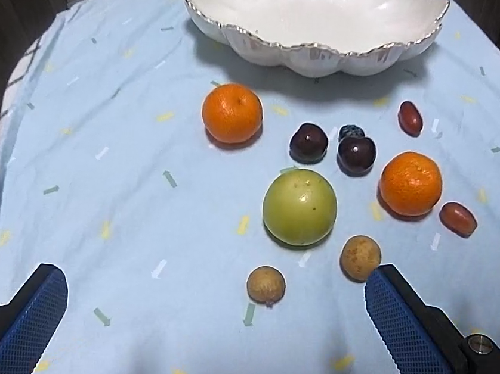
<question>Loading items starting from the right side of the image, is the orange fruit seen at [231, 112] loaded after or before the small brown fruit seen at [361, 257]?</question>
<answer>after</answer>
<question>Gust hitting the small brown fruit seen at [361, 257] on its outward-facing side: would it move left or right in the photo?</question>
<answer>left</answer>
